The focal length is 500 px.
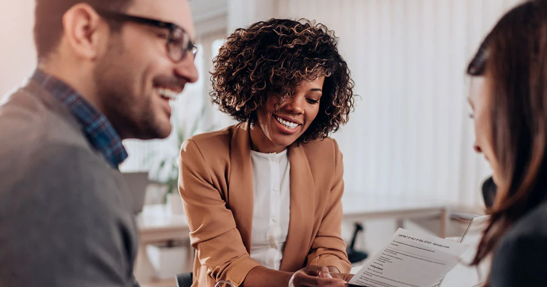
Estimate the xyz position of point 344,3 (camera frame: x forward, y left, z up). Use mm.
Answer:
(3947, -564, 1107)

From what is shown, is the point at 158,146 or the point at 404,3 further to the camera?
the point at 158,146

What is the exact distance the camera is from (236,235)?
4.85ft

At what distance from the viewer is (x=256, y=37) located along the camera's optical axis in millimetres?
1618

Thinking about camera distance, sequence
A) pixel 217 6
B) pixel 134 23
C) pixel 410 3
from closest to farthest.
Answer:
pixel 134 23
pixel 410 3
pixel 217 6

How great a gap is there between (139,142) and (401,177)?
12.7ft

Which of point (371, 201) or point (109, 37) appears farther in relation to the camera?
point (371, 201)

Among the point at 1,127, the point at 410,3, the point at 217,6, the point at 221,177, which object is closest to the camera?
the point at 1,127

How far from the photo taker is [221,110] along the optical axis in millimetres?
1769

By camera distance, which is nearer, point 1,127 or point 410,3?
point 1,127

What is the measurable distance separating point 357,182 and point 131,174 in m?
1.75

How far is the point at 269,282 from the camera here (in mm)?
1347

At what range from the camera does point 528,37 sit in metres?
0.73

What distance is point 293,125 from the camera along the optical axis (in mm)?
1542

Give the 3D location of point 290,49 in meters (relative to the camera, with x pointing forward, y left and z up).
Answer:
(1.54, -0.05, 0.29)

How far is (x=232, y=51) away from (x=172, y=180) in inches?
81.3

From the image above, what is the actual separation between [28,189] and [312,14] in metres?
3.81

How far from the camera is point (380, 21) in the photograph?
3736 millimetres

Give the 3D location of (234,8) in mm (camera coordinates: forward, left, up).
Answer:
(4393, 336, 1179)

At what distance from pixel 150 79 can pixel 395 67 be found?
313cm

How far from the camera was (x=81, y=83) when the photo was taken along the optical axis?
719 mm

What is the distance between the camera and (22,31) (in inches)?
85.7

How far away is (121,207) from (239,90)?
101 cm
